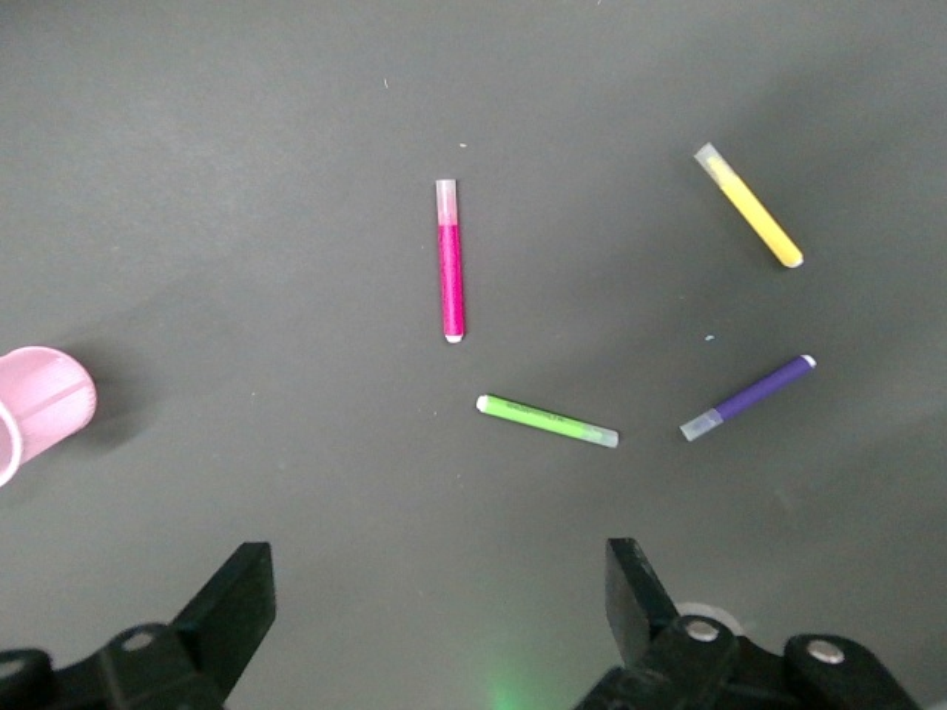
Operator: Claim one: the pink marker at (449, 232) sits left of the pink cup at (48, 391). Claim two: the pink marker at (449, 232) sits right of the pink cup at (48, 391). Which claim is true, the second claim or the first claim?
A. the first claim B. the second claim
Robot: B
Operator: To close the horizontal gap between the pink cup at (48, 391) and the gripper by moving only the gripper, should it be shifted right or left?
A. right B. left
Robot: B
